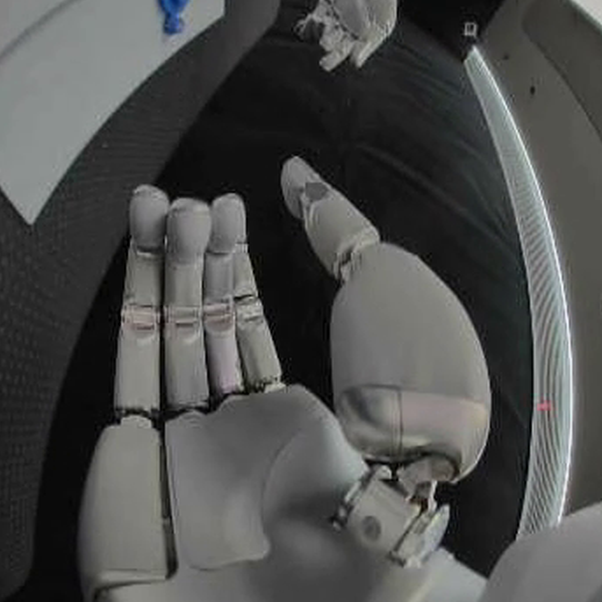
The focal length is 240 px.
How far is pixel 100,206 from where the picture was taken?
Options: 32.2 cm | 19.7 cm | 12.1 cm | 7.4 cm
19.7 cm
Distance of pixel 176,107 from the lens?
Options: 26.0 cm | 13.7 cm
26.0 cm
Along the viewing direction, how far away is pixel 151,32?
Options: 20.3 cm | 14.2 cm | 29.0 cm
14.2 cm
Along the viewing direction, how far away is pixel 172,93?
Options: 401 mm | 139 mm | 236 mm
236 mm
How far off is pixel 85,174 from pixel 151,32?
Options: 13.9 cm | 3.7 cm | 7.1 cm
13.9 cm
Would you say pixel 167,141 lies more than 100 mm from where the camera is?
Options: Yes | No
Yes
